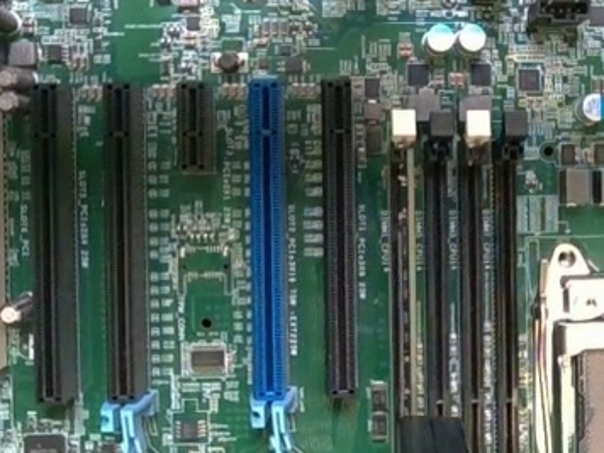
Q1. the depth at the ram at pixel (409, 282)?
A1. It's about 197 millimetres away.

Q2. Could you tell me how far apart the ram at pixel (409, 282) and the spot at (357, 143) really are?
A2. Looks like 44 millimetres.

Q3. Which is farther from the spot the photo was taken from, the spot at (151, 440) or the spot at (452, 138)?
A3. The farther one is the spot at (151, 440).

Q4. what's the real distance the spot at (151, 440) to the spot at (520, 168)
A4. The distance is about 136 millimetres.

Q5. How far back from the lens is the spot at (418, 218)?
A5. I'd estimate 195 millimetres.

Q6. What distance is there between the spot at (452, 138) and the spot at (582, 404)?
A6. ~90 millimetres

